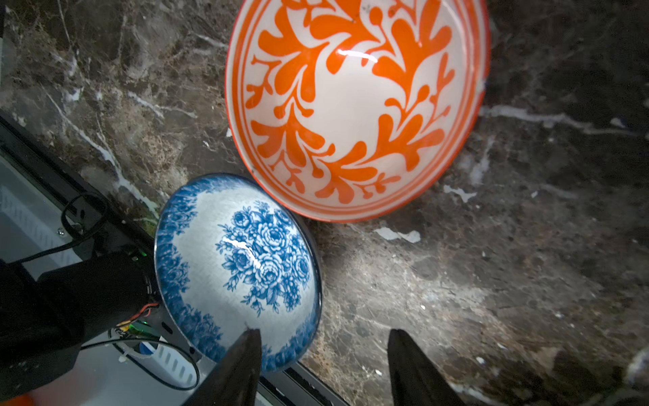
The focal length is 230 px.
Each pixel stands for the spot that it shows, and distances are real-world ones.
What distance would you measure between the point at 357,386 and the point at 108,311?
0.220 m

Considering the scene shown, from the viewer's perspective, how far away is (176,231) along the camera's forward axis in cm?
16.7

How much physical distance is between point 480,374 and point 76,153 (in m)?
0.419

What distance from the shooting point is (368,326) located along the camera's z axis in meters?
0.175

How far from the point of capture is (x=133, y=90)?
0.690 feet

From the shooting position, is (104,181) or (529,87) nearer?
(529,87)

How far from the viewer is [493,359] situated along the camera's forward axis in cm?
15.2

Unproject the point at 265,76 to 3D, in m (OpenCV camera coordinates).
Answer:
(-0.029, -0.065, 0.120)

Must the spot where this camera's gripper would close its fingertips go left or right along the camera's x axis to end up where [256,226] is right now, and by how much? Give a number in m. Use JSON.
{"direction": "left", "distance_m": 0.051}

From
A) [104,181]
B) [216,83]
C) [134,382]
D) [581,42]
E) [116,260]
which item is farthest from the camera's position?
[134,382]

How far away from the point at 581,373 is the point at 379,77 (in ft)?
0.675

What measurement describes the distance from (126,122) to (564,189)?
342 mm

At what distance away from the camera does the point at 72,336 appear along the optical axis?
173 millimetres

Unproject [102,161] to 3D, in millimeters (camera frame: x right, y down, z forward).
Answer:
(-228, -45, 237)

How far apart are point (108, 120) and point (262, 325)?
0.239m

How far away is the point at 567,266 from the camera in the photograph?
0.432ft

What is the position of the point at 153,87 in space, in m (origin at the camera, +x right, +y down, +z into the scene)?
(-0.149, -0.100, 0.202)

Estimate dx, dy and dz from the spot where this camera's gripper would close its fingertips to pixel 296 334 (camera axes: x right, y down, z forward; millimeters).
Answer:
(-16, 24, 50)

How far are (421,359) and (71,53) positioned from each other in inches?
14.63

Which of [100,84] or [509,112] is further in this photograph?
[100,84]

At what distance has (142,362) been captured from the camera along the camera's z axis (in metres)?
0.262

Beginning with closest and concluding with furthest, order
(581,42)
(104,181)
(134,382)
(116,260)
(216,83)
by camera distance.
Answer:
(581,42) → (216,83) → (116,260) → (104,181) → (134,382)

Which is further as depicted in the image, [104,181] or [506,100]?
[104,181]

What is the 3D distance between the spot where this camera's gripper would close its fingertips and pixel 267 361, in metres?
0.081

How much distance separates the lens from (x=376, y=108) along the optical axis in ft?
0.449

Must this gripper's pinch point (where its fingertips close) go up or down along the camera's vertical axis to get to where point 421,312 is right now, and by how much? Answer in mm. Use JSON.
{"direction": "down", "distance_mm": 18}

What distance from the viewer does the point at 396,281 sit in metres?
0.163
